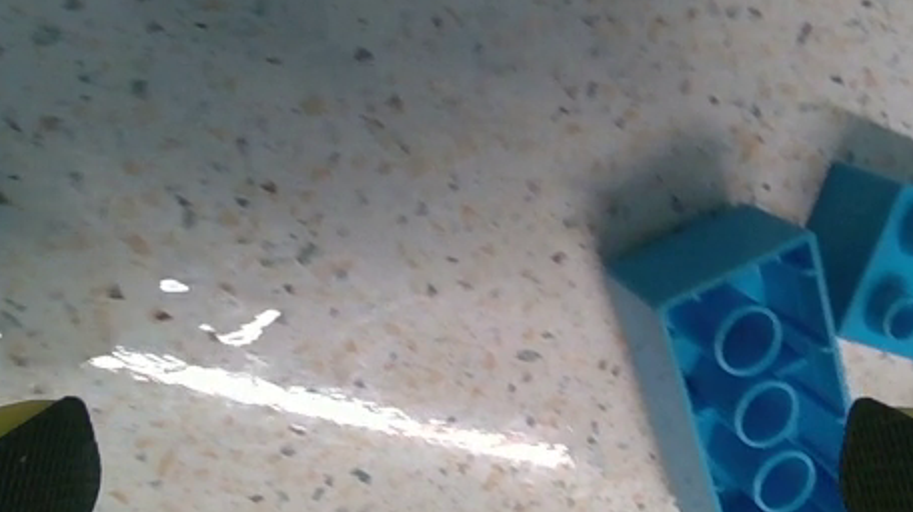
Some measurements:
Give the straight-line distance between the upside-down blue lego at (749, 389) and the tool tip. (Unit: millimeters) 67 mm
